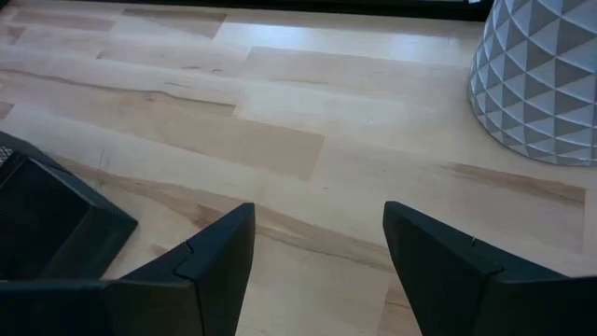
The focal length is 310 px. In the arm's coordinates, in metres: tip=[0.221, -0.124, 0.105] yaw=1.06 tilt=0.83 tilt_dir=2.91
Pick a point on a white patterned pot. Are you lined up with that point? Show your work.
White patterned pot: pixel (534, 69)
Spot straight below the gripper: (361, 262)
Error right in the image: about 0.105 m
Error up in the image: about 0.085 m
Image right, in the arm's axes = (cos(yaw), sin(yaw)) = (cos(1.06), sin(1.06)) = (0.489, 0.872)
Image up, in the arm's axes = (-sin(yaw), cos(yaw)) = (-0.872, 0.489)
Move = error right * image right + error up * image up = 0.105 * (0.489, 0.872) + 0.085 * (-0.872, 0.489) = (-0.023, 0.133) m
Goal = tip + move = (0.221, -0.124) + (-0.023, 0.133) = (0.198, 0.009) m
Length of the move = sqrt((-0.023)^2 + 0.133^2) = 0.135 m
Lined up (within 0.02 m)? 0.135 >= 0.02, so no
